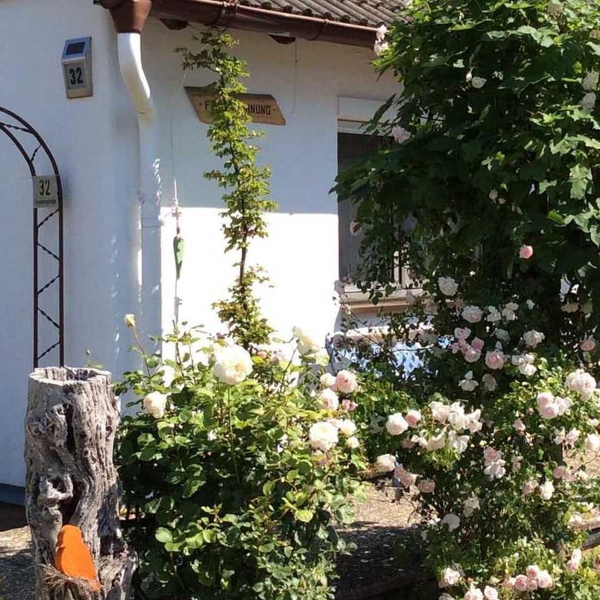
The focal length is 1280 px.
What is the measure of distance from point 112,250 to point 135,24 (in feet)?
4.41

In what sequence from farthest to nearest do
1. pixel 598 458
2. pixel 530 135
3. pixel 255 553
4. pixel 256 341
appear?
pixel 598 458
pixel 256 341
pixel 530 135
pixel 255 553

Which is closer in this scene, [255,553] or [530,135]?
[255,553]

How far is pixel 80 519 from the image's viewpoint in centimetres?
451

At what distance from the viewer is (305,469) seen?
461cm

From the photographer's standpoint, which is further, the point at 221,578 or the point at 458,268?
the point at 458,268

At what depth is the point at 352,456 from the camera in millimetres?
4901

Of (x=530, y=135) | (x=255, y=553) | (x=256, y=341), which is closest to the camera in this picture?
(x=255, y=553)

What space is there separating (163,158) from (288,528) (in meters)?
3.52

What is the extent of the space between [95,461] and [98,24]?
3670 mm

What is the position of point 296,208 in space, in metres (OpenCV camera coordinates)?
(-0.02, -0.60, 8.41)

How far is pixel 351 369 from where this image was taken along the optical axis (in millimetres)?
5942

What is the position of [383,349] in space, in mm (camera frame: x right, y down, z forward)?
(396, 232, 6072)

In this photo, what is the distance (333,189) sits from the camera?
6.28 metres

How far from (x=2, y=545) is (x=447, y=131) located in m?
3.15

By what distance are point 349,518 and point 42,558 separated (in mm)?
1085

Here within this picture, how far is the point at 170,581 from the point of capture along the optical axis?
4645 millimetres

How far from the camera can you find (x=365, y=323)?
897 centimetres

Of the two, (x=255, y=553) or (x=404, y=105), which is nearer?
(x=255, y=553)

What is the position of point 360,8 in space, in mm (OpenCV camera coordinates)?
(390, -1892, 8262)

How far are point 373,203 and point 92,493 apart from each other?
224cm

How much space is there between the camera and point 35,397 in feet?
15.0

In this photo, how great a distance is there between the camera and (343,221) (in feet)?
30.1
